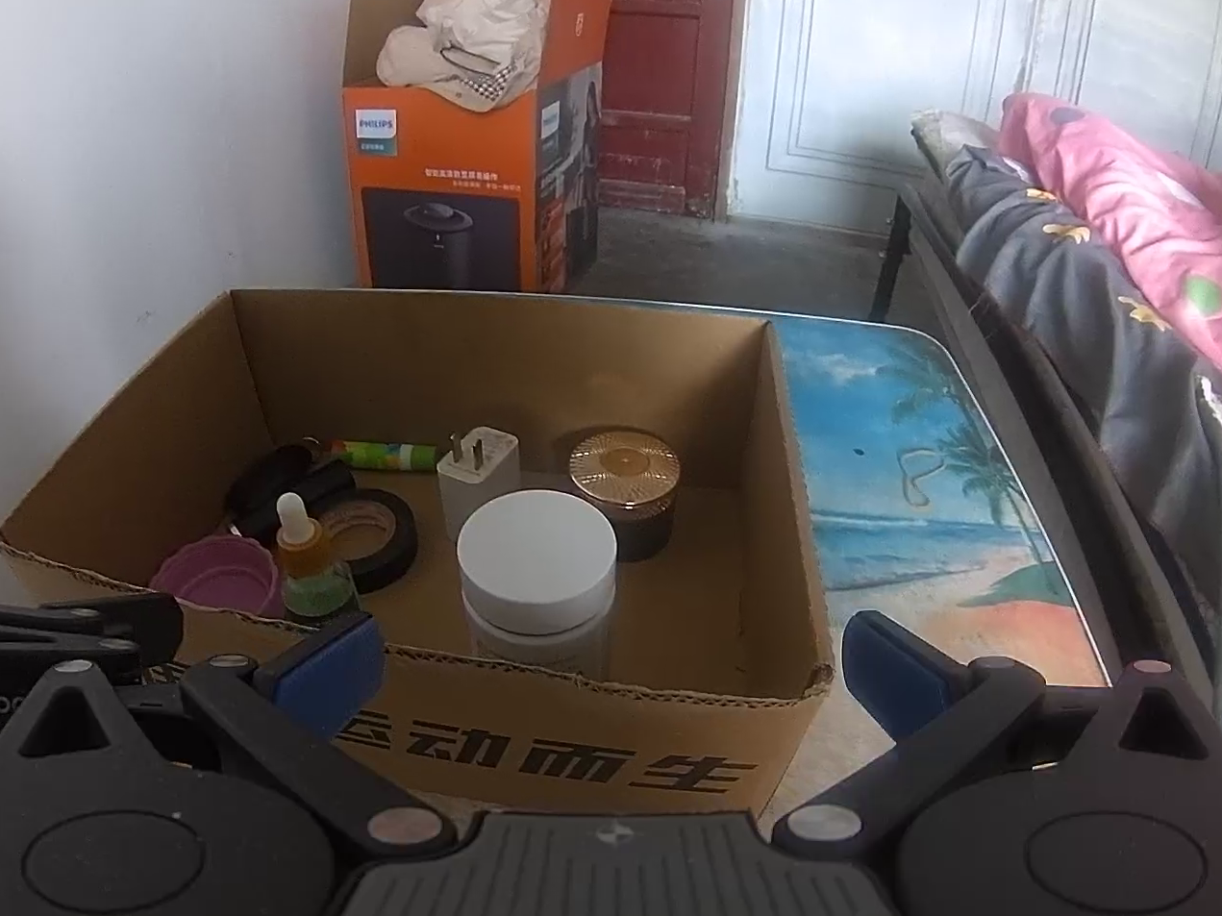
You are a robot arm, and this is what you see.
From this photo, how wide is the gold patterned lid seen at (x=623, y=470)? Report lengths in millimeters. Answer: 53 millimeters.
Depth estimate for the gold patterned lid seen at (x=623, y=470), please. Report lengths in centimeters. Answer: 34.9 centimeters.
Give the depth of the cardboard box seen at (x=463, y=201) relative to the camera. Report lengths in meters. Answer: 1.291 meters.
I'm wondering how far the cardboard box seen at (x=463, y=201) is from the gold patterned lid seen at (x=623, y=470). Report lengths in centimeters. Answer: 109.6 centimeters.
